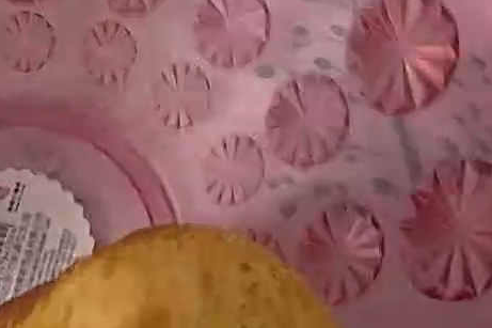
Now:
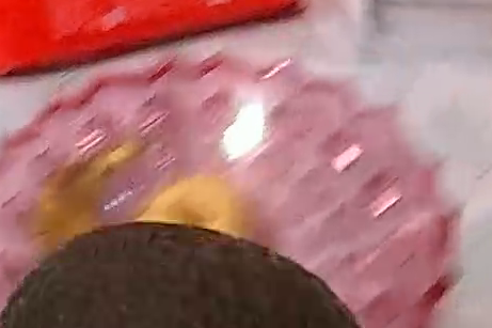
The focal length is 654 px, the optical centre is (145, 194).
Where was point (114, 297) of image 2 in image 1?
moved
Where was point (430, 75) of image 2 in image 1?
out of view
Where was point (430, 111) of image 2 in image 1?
out of view
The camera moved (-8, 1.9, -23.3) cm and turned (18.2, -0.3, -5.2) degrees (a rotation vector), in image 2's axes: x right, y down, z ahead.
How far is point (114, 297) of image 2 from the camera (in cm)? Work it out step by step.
In image 1: it moved, so can't triangulate
Estimated depth ≈ 8.8 cm
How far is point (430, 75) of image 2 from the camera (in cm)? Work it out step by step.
In image 1: out of view, so can't triangulate
Estimated depth ≈ 51.3 cm
